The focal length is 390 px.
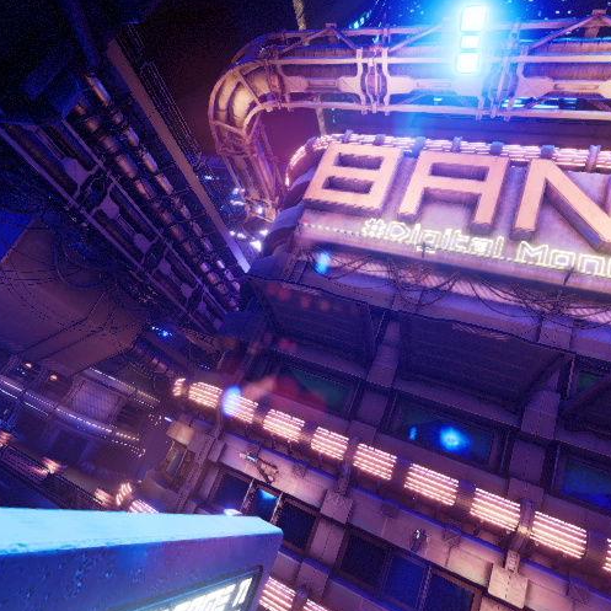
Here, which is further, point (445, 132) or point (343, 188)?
point (445, 132)

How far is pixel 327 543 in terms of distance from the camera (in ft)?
41.1

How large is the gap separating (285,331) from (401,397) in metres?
5.05

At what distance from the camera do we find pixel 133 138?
17693mm

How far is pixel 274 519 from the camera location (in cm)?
1324

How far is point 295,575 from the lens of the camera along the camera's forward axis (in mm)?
11928

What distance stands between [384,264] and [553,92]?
9063mm

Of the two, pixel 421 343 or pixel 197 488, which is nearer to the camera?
pixel 421 343

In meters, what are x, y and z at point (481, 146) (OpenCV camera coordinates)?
(7.39, -6.68, 17.47)

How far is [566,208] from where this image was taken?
569 inches

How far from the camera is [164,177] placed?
19.9 meters

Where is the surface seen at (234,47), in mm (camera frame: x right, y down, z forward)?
(-12486, -44174, 68973)

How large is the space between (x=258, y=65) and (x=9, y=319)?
18296 mm

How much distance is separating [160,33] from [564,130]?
6860 cm

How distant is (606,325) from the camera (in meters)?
13.7

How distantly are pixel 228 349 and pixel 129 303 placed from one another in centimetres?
1109

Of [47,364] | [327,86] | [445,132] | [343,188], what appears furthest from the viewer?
[47,364]

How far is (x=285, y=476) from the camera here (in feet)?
44.0

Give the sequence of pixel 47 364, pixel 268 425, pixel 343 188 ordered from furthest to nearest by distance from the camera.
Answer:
pixel 47 364
pixel 343 188
pixel 268 425

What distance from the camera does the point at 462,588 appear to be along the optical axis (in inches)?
456

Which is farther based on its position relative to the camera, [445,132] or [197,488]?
[445,132]

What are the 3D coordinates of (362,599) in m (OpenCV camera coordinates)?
(1.64, 8.67, 11.33)

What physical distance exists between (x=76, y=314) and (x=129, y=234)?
20.1 ft
